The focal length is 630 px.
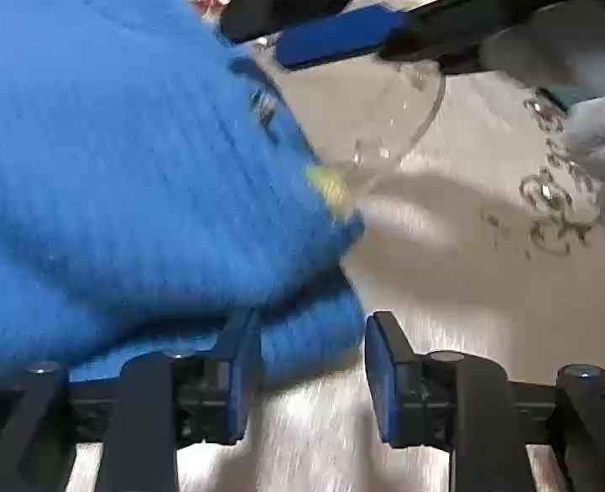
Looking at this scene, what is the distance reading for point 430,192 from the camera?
11.54 inches

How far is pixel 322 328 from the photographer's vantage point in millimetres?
189

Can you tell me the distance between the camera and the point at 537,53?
162mm

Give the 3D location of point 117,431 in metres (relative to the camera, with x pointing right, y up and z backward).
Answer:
(-0.025, -0.026, -0.080)

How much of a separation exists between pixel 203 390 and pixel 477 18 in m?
0.16

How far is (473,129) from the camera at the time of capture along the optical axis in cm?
34.6

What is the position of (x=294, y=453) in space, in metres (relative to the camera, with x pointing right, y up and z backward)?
(-0.003, -0.063, -0.182)

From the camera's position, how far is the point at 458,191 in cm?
29.8

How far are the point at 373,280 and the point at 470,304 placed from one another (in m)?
0.04

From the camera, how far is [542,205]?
31.1 centimetres

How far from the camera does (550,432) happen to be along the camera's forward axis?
96 millimetres

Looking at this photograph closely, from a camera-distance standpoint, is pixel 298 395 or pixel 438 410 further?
pixel 298 395

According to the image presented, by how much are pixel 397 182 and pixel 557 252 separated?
8.7cm

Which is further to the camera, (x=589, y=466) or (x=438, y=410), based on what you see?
(x=438, y=410)

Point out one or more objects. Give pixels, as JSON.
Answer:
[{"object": "blue knit garment", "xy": [42, 176]}]

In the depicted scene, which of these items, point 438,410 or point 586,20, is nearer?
point 438,410

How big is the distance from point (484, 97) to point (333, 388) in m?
0.25

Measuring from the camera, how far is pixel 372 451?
190 mm
